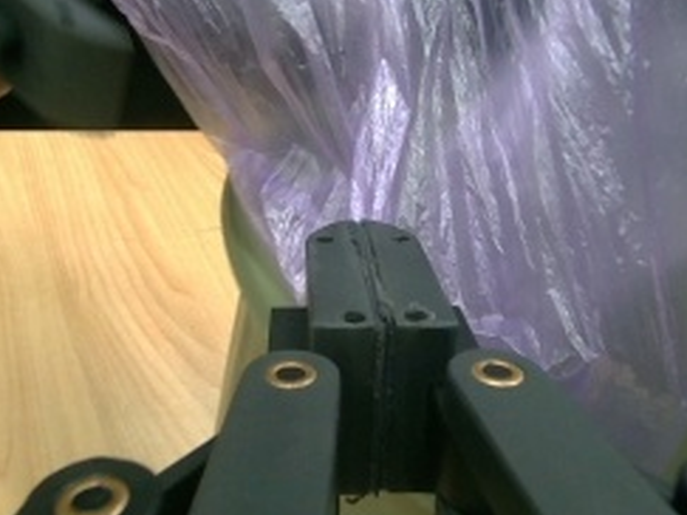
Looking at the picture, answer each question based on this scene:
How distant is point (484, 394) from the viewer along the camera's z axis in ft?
0.225

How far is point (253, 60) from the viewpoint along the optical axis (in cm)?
14.8

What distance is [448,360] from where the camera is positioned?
83 mm

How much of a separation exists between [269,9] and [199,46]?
19 mm

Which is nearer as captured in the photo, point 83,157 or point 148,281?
point 148,281

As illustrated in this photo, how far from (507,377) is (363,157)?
3.73 inches

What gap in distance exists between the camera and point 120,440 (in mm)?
316

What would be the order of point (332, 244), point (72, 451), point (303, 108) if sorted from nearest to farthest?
point (332, 244), point (303, 108), point (72, 451)

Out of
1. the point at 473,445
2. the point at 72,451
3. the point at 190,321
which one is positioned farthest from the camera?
the point at 190,321

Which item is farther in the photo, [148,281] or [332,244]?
[148,281]

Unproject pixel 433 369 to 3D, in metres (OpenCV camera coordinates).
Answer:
(0.012, 0.015, 0.083)

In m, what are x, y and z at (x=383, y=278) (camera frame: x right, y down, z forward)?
(0.006, 0.003, 0.093)

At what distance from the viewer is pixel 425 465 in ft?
0.281

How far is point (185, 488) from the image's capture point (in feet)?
0.201

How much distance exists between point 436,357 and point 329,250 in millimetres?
32

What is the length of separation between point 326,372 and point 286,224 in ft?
0.286

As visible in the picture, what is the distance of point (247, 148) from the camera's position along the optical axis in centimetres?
15.8

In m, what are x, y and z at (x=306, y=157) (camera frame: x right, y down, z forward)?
(-0.010, -0.026, 0.160)

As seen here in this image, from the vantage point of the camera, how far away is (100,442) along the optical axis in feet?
1.019

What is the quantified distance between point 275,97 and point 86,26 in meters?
0.057

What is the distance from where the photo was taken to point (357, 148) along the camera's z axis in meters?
0.159

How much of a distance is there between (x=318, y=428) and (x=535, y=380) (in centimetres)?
2.7

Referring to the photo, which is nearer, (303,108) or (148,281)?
(303,108)
